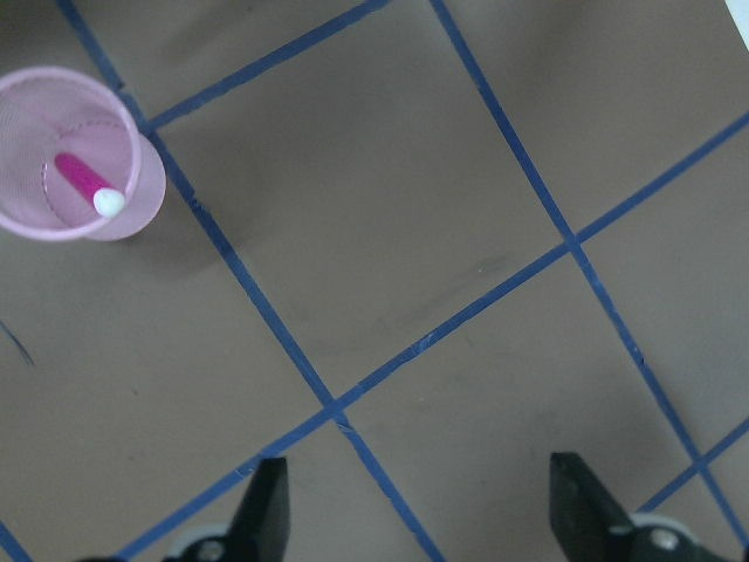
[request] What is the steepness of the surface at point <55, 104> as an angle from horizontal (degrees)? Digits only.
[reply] 90
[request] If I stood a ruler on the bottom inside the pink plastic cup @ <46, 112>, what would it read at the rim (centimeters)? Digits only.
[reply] 9.3
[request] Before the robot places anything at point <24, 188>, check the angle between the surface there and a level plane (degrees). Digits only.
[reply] 88
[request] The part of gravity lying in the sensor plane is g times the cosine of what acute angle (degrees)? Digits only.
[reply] 79
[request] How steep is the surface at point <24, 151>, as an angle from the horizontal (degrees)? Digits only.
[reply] 88
